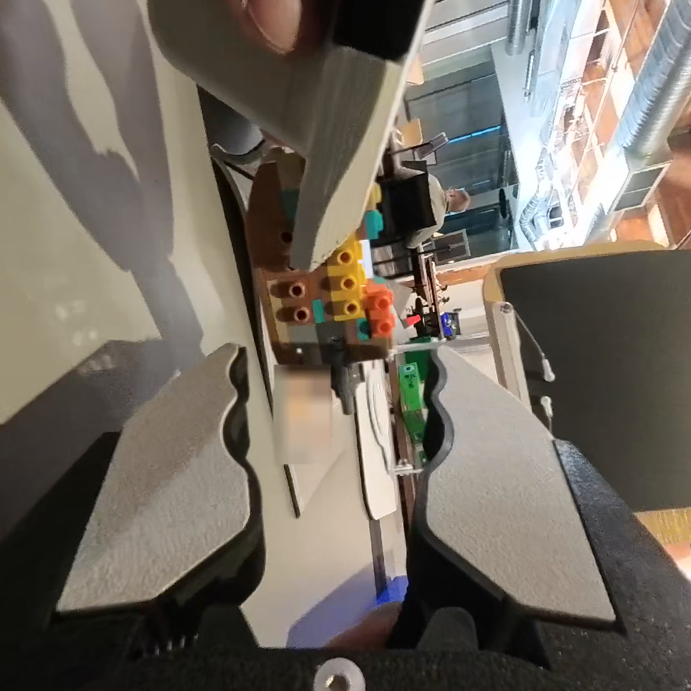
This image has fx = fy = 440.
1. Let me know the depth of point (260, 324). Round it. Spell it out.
twenty-three centimetres
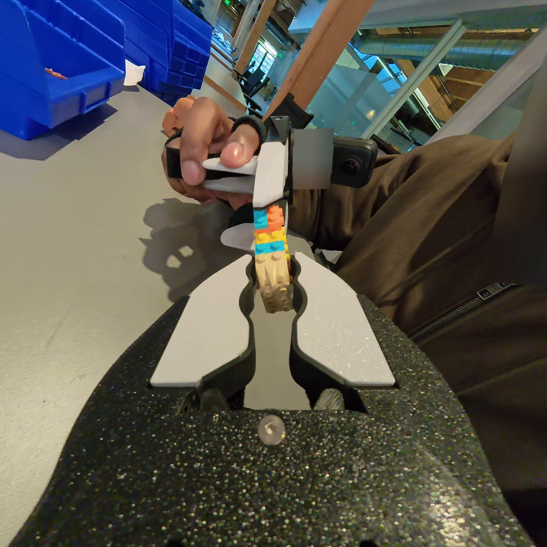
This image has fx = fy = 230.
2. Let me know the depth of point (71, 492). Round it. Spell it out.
four centimetres
